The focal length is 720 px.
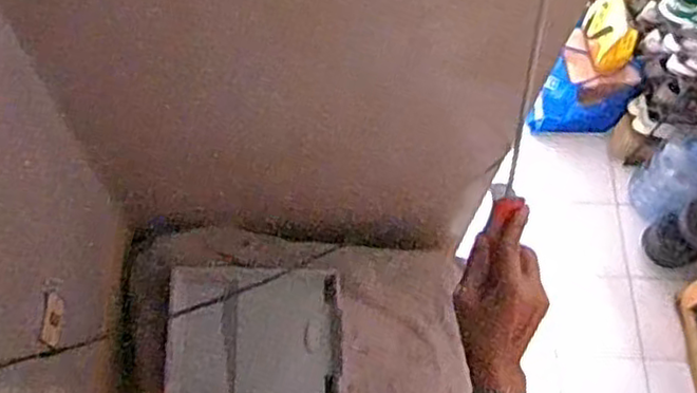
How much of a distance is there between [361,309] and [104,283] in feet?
1.68

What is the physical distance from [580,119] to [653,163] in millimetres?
289

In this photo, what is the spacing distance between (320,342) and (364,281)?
0.15m

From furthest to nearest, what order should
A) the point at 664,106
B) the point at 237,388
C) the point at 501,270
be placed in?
the point at 664,106 > the point at 237,388 > the point at 501,270

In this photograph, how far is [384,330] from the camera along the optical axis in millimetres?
1438

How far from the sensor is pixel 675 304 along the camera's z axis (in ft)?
7.73

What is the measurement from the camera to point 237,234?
1376 millimetres

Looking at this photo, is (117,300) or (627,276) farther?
(627,276)

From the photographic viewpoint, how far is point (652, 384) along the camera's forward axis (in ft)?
7.37

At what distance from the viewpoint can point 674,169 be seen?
2.34 metres

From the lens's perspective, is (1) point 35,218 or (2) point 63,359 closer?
(1) point 35,218

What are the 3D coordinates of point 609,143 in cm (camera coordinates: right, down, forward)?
(90.7, -18.7, 258.1)

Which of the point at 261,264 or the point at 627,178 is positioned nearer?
the point at 261,264

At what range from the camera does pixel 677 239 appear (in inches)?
93.25

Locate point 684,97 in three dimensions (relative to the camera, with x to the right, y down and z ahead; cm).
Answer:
(101.6, -30.1, 226.2)

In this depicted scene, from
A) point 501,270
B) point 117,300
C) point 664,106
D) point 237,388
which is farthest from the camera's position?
point 664,106

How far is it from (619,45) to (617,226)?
1.992ft

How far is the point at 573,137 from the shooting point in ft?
8.77

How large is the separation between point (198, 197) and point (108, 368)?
35.2cm

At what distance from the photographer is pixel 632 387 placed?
2.29 m

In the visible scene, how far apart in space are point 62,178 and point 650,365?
192.7 centimetres

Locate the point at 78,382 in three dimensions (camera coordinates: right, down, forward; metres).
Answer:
(-0.456, 0.315, 1.186)

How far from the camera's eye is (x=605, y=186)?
8.541 feet
